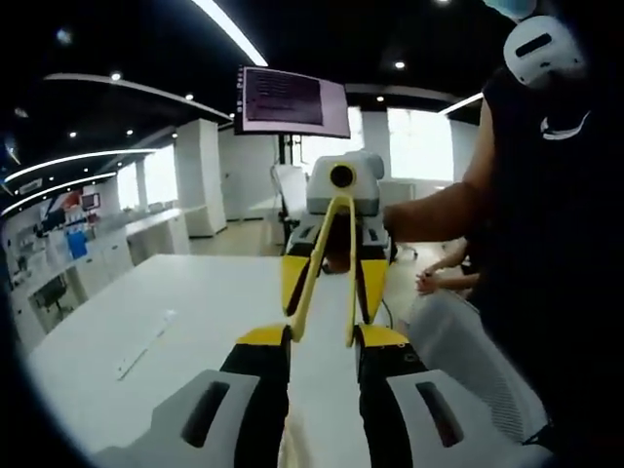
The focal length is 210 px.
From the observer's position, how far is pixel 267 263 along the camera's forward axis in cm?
81.7

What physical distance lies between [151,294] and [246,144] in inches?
187.05

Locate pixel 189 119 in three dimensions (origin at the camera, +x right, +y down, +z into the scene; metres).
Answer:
(-2.879, -2.574, 3.299)

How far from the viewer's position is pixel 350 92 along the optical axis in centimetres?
327.2

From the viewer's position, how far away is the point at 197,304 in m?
0.53

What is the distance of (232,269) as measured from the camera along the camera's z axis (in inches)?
30.36

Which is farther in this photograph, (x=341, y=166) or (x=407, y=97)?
(x=407, y=97)

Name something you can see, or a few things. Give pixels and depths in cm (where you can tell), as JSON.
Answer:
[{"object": "grey mesh chair", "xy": [458, 341]}, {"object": "thin white strip", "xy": [146, 341]}, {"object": "person", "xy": [546, 195]}, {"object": "plate", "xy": [291, 453]}, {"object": "monitor", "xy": [291, 100], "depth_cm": 77.7}]

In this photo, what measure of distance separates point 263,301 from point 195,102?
374.8cm

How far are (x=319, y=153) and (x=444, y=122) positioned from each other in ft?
10.88

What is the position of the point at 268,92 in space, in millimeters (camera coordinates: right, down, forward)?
(-224, -622, 707)

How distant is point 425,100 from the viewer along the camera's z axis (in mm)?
3631

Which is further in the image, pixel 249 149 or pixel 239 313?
pixel 249 149

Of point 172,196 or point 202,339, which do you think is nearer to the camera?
point 202,339

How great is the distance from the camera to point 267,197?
15.628 feet

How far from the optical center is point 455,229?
289 mm

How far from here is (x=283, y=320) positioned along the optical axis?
482 mm

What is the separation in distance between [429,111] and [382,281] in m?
5.56
